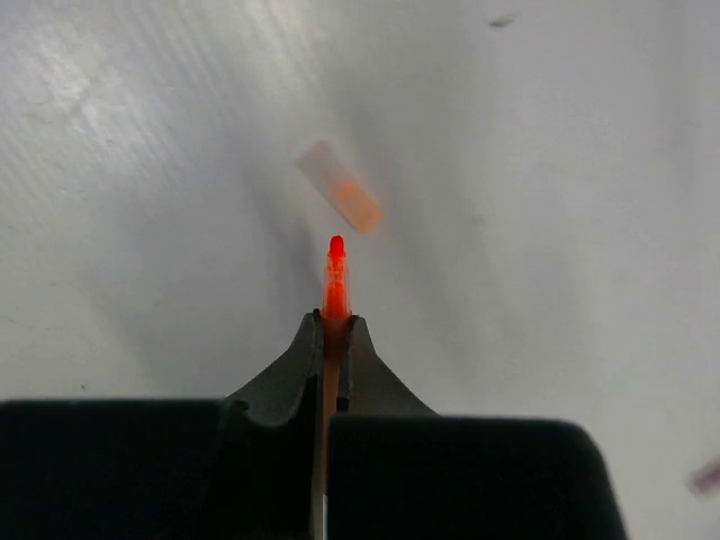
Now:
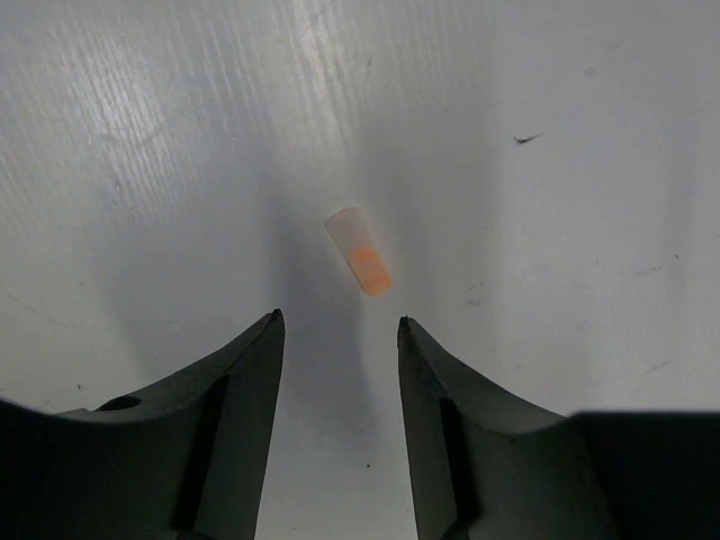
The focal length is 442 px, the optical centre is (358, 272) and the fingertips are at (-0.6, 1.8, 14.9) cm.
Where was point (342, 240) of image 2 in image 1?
[319, 180]
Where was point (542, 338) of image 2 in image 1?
[560, 245]
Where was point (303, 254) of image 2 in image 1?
[280, 204]
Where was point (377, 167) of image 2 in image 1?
[340, 88]
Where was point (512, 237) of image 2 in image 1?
[505, 141]
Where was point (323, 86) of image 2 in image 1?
[258, 4]
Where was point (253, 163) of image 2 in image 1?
[200, 112]
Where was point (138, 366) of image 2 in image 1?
[140, 358]
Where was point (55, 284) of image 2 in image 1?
[26, 288]
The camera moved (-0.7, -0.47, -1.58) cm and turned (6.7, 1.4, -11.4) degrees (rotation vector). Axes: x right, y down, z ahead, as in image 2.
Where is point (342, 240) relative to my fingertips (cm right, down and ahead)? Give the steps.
Match in image 1: (319, 180)
Lens distortion: small
Without the rotation = (319, 180) rotated by (-6.7, -1.4, 11.4) degrees = (323, 226)
Parallax in x = 323 − 342 = -19 px
Pixels from centre = 323 − 358 = -35 px
Depth = (focal length × move right − pixels from centre × move ahead) / parallax = (442 × (-0.7) − (-35) × (-1.58)) / (-19) = (-309.4 − 55.3) / (-19) = -364.7 / (-19) = 19.2 cm
Right of the camera = (x − centre x) × depth / focal length = (342 − 358) × 19.2 / 442 = -0.7 cm
Down from the camera = (y − centre y) × depth / focal length = (240 − 272) × 19.2 / 442 = -1.4 cm
From the fingertips = (right, down, depth) − fingertips = (-0.7, -1.4, 19.2) − (-0.6, 1.8, 14.9) = (-0.1, -3.2, 4.3) cm
Between the fingers? no
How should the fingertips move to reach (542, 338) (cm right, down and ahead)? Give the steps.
Match in image 1: (560, 245)
Lens distortion: small
Without the rotation = (560, 245) rotated by (-6.7, -1.4, 11.4) degrees = (544, 336)
Parallax in x = 544 − 542 = 2 px, too small to triangulate
Estimated depth ≈ 23.0 cm
Right of the camera = (x − centre x) × depth / focal length = (542 − 358) × 23.0 / 442 = 9.6 cm
Down from the camera = (y − centre y) × depth / focal length = (338 − 272) × 23.0 / 442 = 3.4 cm
From the fingertips = (right, down, depth) − fingertips = (9.6, 3.4, 23.0) − (-0.6, 1.8, 14.9) = (10.2, 1.6, 8.1) cm
Between the fingers? no
